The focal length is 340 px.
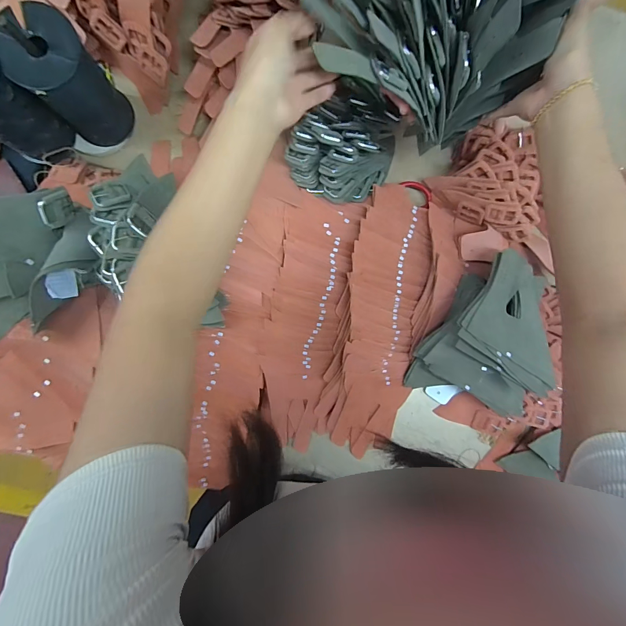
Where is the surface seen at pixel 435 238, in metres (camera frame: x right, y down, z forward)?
(0.208, -0.127, 0.579)

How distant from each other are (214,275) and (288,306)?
0.265 metres

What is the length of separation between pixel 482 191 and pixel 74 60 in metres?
0.593

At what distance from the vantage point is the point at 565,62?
328mm

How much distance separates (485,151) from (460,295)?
0.787 ft

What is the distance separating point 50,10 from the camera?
40.3 centimetres

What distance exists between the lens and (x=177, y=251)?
0.274 meters

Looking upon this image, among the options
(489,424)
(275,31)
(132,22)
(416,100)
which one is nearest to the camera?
(275,31)

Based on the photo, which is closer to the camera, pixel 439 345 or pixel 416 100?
pixel 416 100

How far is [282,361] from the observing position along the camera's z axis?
0.594 m

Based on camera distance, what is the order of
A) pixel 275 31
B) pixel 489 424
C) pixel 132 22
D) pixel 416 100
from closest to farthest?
pixel 275 31 → pixel 416 100 → pixel 132 22 → pixel 489 424

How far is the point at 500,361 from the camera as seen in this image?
1.743 feet

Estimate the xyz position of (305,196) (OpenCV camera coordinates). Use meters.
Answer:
(-0.012, -0.201, 0.586)

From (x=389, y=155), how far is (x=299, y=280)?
284 mm

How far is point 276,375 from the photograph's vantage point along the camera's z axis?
1.977 feet

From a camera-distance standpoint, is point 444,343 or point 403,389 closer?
point 444,343

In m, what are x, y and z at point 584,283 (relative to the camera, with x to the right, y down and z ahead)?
(0.245, -0.027, 0.308)

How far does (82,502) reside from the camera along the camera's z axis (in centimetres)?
18.0

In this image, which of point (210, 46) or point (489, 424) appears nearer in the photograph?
point (210, 46)

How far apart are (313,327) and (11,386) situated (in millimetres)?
476

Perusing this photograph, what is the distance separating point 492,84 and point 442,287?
29.0cm

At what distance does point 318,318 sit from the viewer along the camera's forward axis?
580mm

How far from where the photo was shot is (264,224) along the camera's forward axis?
1.897ft
